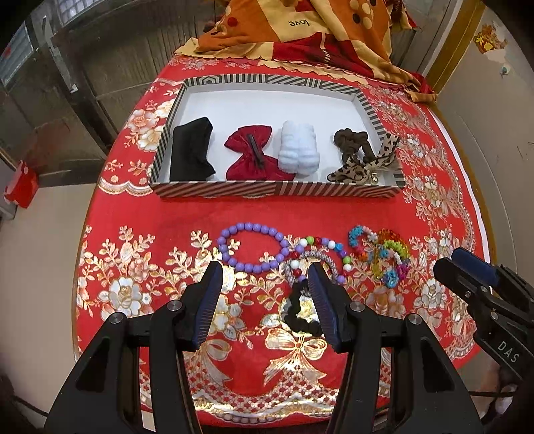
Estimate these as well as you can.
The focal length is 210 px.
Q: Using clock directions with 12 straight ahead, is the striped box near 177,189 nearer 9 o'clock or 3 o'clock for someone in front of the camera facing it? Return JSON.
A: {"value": "3 o'clock"}
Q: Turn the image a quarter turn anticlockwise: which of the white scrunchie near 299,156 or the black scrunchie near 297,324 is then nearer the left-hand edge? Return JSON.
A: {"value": "the white scrunchie"}
